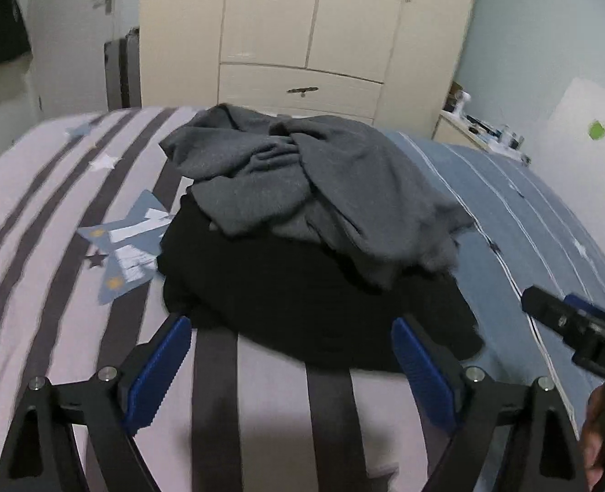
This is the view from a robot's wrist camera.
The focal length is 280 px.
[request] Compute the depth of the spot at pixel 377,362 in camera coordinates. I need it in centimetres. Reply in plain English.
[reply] 23.8 cm, roughly.
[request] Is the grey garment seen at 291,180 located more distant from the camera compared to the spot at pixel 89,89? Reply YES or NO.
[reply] NO.
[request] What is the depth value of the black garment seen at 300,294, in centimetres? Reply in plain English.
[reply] Its depth is about 22.6 cm.
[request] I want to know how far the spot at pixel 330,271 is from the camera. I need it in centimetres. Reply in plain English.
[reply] 22.6 cm or so.
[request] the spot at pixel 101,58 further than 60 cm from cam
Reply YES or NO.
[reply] YES.
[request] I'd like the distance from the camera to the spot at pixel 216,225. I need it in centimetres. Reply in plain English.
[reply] The depth is 23.4 cm.
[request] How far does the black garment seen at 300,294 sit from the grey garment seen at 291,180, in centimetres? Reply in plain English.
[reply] The distance is about 9.1 cm.
